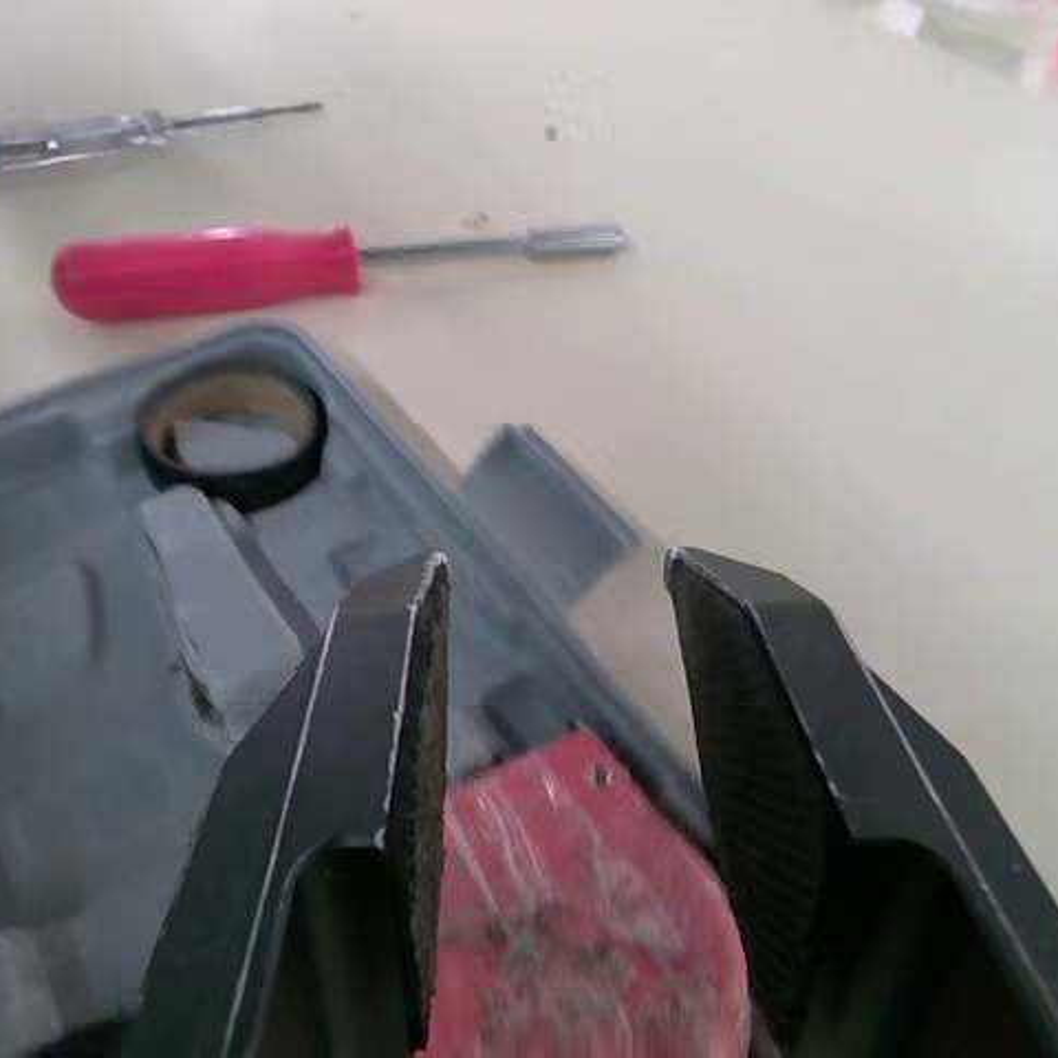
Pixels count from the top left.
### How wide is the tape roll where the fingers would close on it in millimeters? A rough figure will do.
43

